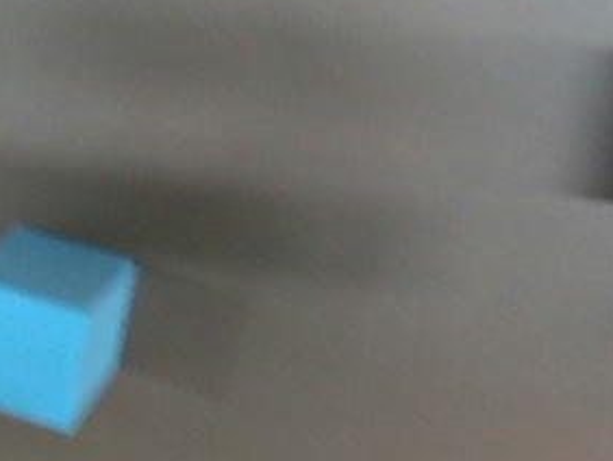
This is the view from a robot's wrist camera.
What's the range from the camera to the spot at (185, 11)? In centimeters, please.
Approximately 36.1 centimeters
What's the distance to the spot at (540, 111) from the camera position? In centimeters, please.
Approximately 35.6 centimeters
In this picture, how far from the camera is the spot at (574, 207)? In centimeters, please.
Approximately 36.7 centimeters
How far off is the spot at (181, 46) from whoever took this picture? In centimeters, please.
Approximately 36.6 centimeters
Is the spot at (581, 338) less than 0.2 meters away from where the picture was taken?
No
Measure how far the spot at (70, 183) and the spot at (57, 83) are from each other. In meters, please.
Approximately 0.046 meters
